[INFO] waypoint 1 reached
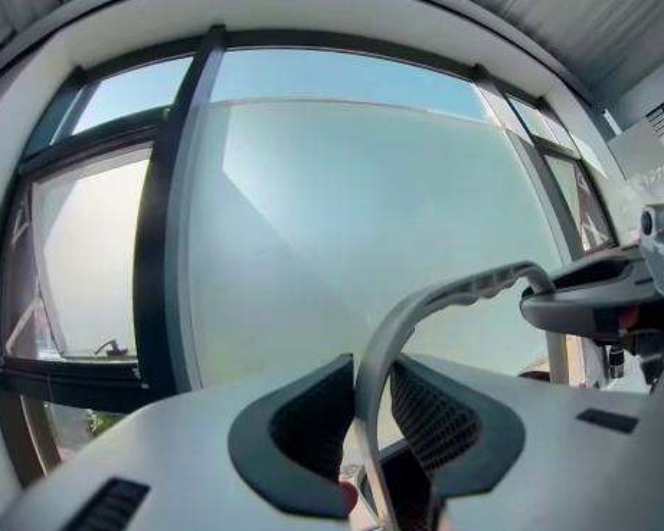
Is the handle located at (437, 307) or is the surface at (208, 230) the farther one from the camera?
surface at (208, 230)
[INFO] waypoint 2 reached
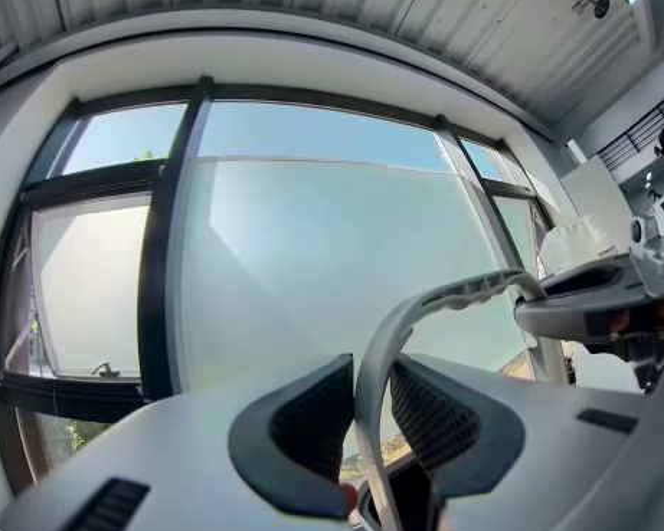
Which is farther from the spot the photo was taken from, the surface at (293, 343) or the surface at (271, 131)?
surface at (271, 131)
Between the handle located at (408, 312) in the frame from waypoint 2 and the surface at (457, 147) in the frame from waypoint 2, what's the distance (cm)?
167.2
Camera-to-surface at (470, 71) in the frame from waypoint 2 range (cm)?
119.7
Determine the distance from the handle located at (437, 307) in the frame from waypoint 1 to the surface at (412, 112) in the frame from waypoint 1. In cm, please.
105.5
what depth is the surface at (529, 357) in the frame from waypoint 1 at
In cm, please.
62.4
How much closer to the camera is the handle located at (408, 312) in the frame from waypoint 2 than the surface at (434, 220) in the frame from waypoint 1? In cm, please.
59.3
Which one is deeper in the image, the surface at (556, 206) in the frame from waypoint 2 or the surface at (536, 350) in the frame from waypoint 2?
surface at (556, 206) in the frame from waypoint 2
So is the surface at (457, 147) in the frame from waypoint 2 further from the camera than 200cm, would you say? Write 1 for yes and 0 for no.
0
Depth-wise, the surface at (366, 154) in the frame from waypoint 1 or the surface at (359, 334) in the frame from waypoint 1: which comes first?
surface at (359, 334) in the frame from waypoint 1
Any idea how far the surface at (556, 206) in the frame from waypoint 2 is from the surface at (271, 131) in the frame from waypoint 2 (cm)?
229.8
